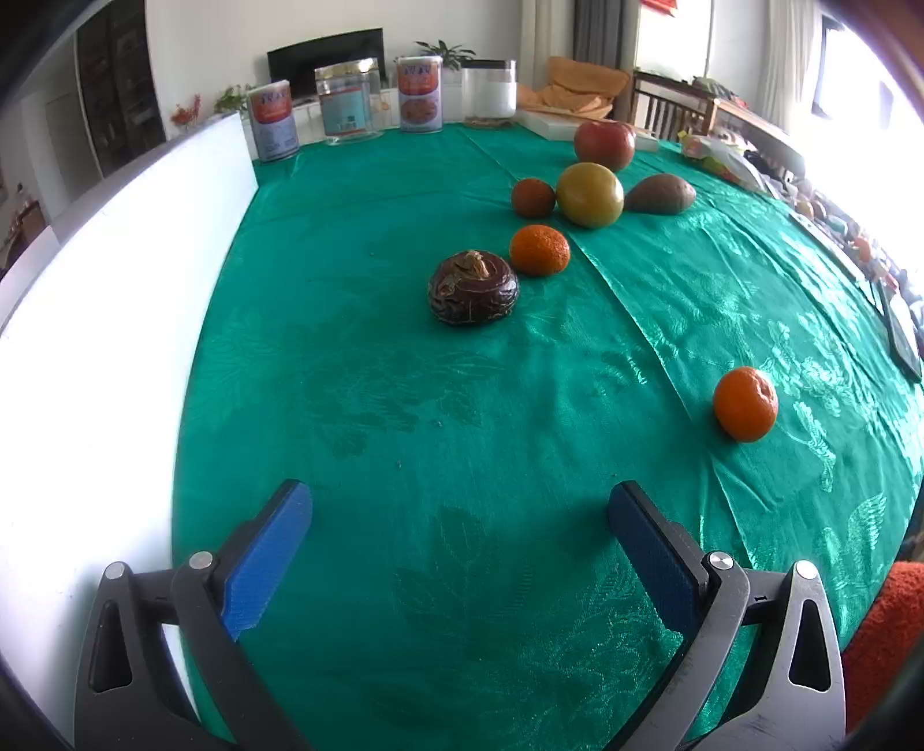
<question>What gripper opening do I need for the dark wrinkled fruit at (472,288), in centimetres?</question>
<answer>roughly 4.1 centimetres</answer>
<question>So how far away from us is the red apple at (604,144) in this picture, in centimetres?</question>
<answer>roughly 28.9 centimetres</answer>
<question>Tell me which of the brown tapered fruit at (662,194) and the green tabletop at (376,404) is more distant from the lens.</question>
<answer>the brown tapered fruit</answer>
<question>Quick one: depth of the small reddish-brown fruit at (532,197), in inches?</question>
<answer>roughly 8.7 inches</answer>
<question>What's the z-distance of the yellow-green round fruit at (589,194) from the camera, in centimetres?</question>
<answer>roughly 20.3 centimetres</answer>
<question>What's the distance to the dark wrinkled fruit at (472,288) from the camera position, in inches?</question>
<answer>roughly 6.0 inches</answer>
